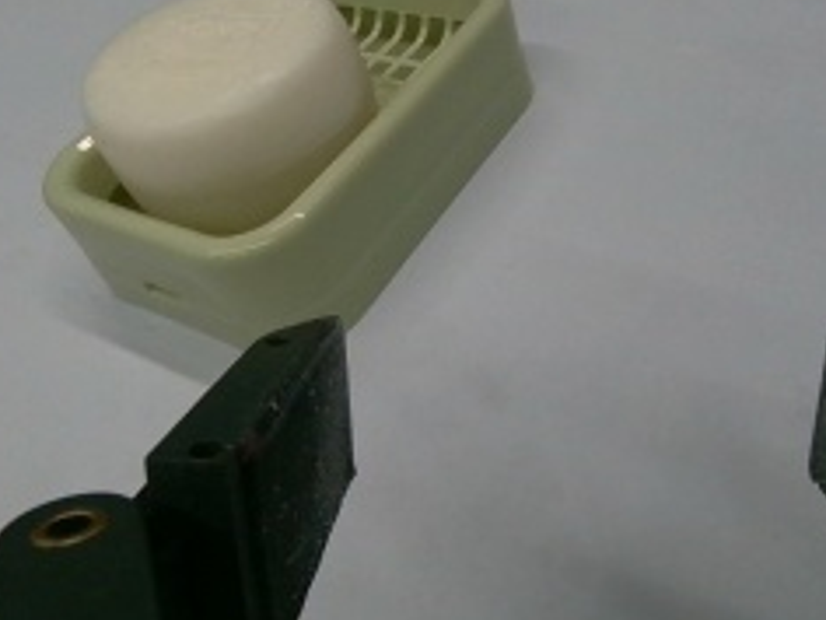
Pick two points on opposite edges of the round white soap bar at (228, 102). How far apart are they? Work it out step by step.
Real size ≈ 6.1 cm
Edges: (121, 175), (345, 25)
Apparent size = √((345 − 121)² + (175 − 25)²) = 270 px
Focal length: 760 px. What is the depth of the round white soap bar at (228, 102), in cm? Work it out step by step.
Depth = focal length × real size ÷ apparent size = 760 × 6.1 ÷ 270 = 17.2 cm
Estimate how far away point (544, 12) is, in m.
0.257
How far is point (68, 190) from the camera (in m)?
0.185
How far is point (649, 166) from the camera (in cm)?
20.3
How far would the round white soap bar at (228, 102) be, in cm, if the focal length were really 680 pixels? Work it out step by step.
Depth = focal length × real size ÷ apparent size = 680 × 6.1 ÷ 270 = 15.4 cm
